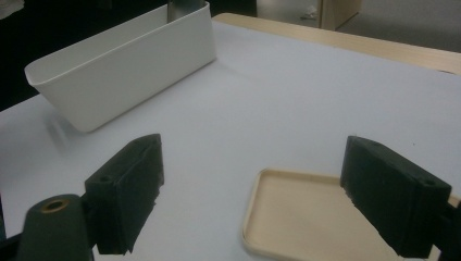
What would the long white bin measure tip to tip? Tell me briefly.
25.8 cm end to end.
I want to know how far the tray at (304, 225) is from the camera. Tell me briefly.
Approximately 20.2 cm.
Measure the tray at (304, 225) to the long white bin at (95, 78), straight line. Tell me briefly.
About 31.0 cm.
